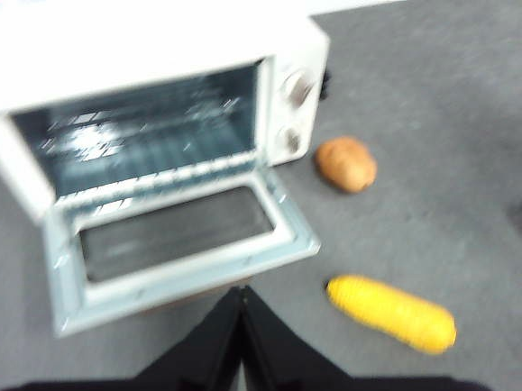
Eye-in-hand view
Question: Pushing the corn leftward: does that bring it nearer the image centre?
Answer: yes

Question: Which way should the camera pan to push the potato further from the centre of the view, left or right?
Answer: left

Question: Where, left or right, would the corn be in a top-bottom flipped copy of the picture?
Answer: right

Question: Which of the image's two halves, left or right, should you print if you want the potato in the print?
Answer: right

